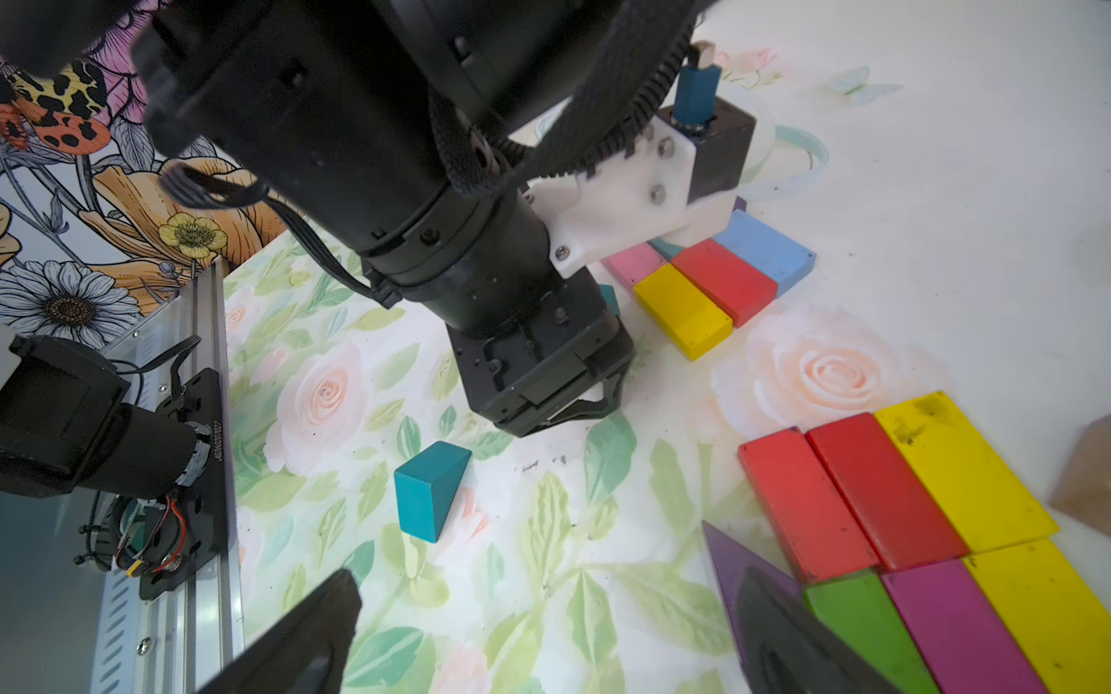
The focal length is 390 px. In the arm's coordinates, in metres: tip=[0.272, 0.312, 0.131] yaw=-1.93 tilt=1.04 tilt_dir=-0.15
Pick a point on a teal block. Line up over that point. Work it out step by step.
Teal block: pixel (426, 480)
Going straight down, the gripper lands at: (628, 601)
Gap right in the picture ≈ -0.108 m
Gap up in the picture ≈ 0.057 m
Picture right, in the arm's axes = (cos(yaw), sin(yaw)) = (cos(-1.93), sin(-1.93)) = (-0.352, -0.936)
Picture up, in the arm's axes = (-sin(yaw), cos(yaw)) = (0.936, -0.352)
Move = gap right × picture right + gap up × picture up = -0.108 × (-0.352, -0.936) + 0.057 × (0.936, -0.352) = (0.091, 0.081) m
Goal = tip + move = (0.272, 0.312) + (0.091, 0.081) = (0.363, 0.393) m
Distance to move = √(0.091² + 0.081²) = 0.122 m
Lined up to begin with (within 0.02 m)? 0.122 ≥ 0.02, so no
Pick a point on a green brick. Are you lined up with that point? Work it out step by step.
Green brick: pixel (850, 603)
Going straight down, the gripper lands at: (628, 601)
Gap right in the picture ≈ 0.089 m
Gap up in the picture ≈ -0.002 m
Picture right, in the arm's axes = (cos(yaw), sin(yaw)) = (cos(-1.93), sin(-1.93)) = (-0.352, -0.936)
Picture up, in the arm's axes = (-sin(yaw), cos(yaw)) = (0.936, -0.352)
Move = gap right × picture right + gap up × picture up = 0.089 × (-0.352, -0.936) + (-0.002) × (0.936, -0.352) = (-0.033, -0.083) m
Goal = tip + move = (0.272, 0.312) + (-0.033, -0.083) = (0.239, 0.229) m
Distance to move = √((-0.033)² + (-0.083)²) = 0.089 m
Lined up (within 0.02 m)? 0.089 ≥ 0.02, so no
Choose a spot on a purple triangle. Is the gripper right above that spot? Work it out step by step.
Purple triangle: pixel (731, 557)
Going straight down, the gripper lands at: (628, 601)
Gap right in the picture ≈ 0.049 m
Gap up in the picture ≈ 0.013 m
Picture right, in the arm's axes = (cos(yaw), sin(yaw)) = (cos(-1.93), sin(-1.93)) = (-0.352, -0.936)
Picture up, in the arm's axes = (-sin(yaw), cos(yaw)) = (0.936, -0.352)
Move = gap right × picture right + gap up × picture up = 0.049 × (-0.352, -0.936) + 0.013 × (0.936, -0.352) = (-0.005, -0.050) m
Goal = tip + move = (0.272, 0.312) + (-0.005, -0.050) = (0.267, 0.262) m
Distance to move = √((-0.005)² + (-0.050)²) = 0.050 m
Lined up (within 0.02 m)? 0.050 ≥ 0.02, so no
